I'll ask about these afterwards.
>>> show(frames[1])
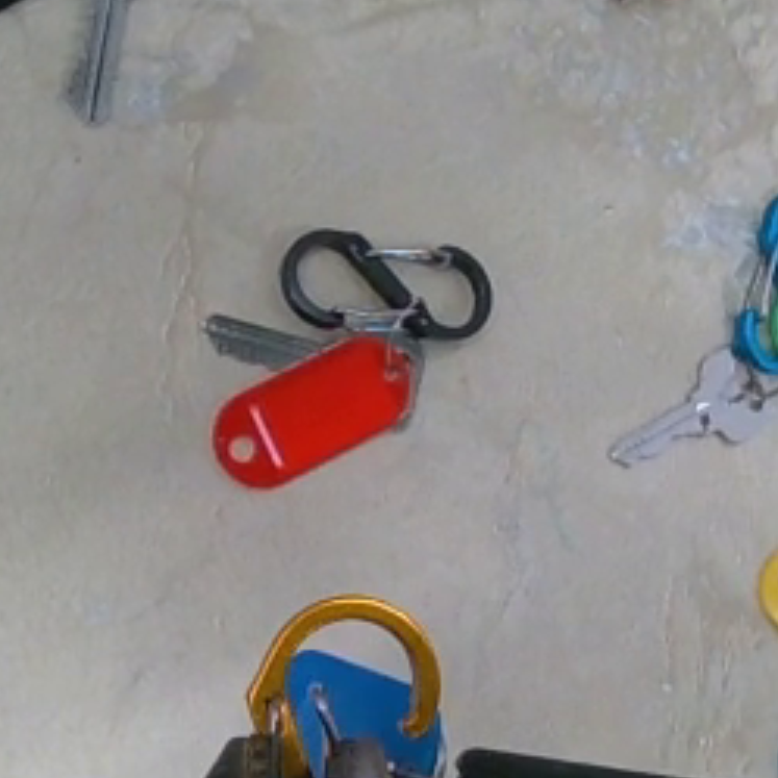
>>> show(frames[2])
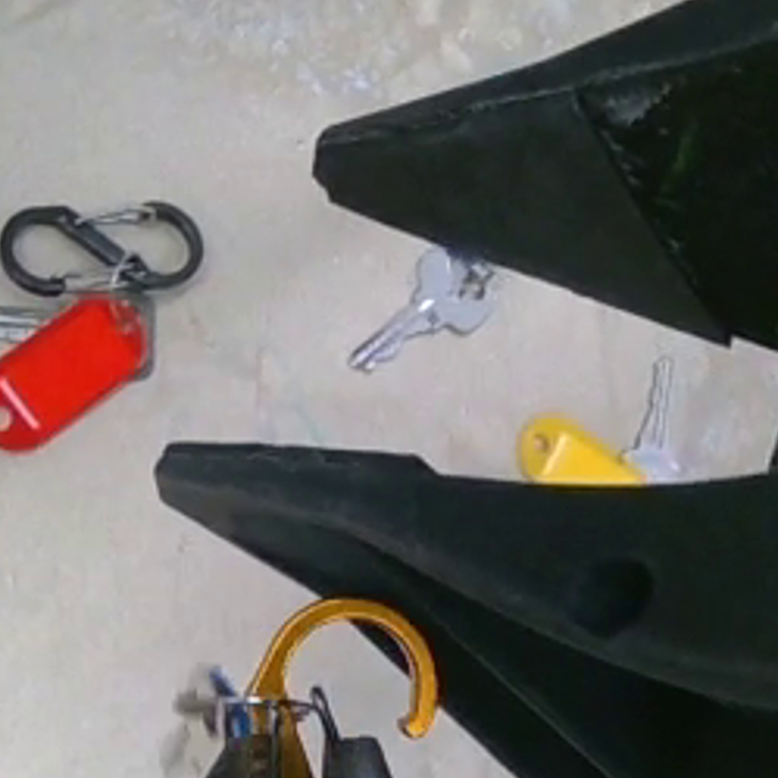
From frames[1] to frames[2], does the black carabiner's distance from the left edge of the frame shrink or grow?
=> shrink
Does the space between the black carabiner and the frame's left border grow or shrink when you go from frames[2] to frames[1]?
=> grow
